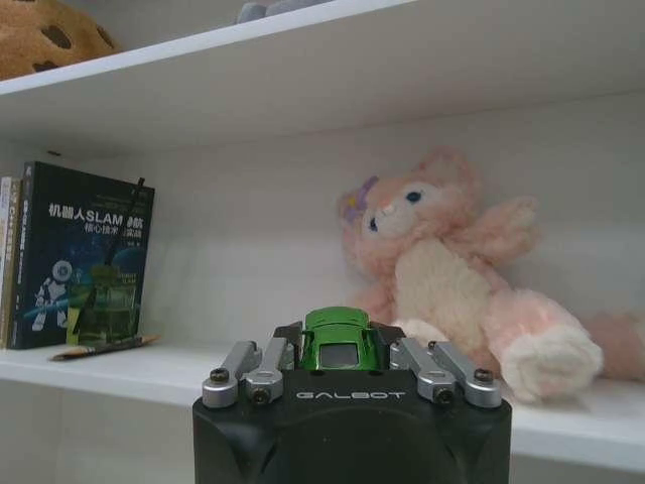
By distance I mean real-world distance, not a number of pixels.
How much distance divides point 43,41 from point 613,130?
781 millimetres

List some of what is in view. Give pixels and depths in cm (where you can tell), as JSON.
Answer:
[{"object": "small green toy car", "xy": [338, 338]}, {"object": "pink plush toy", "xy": [459, 277], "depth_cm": 40.4}, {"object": "dark book", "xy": [86, 257], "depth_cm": 59.9}]

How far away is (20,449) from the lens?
26.28 inches

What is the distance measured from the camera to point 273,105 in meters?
0.508

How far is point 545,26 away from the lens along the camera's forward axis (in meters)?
0.348

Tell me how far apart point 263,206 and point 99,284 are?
26.4 cm

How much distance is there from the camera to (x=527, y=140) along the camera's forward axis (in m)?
0.497

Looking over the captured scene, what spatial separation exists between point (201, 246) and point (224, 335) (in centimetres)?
15.2

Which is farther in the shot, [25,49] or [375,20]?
[25,49]

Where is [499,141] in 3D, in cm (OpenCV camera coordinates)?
(23.4, -13.5, 50.8)

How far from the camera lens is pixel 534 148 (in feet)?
1.619

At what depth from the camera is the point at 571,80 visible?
437 millimetres

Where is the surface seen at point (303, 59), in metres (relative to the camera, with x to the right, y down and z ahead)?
(-0.016, -0.191, 0.404)

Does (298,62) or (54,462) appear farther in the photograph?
(54,462)

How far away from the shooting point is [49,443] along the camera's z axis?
2.343 ft

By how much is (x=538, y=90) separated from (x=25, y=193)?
677 mm

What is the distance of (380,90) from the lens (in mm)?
465
